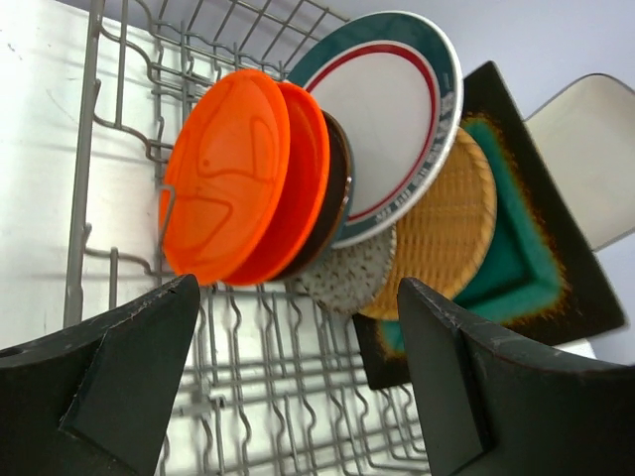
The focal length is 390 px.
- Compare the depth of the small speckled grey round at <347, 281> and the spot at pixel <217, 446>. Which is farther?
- The small speckled grey round at <347, 281>
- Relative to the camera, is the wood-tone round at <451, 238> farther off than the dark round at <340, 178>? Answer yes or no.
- Yes
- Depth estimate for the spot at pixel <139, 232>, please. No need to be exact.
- About 30 centimeters
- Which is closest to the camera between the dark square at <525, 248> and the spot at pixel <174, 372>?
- The spot at pixel <174, 372>
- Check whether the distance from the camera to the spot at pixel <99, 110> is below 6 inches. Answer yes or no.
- No
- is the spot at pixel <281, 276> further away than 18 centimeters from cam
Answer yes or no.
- Yes
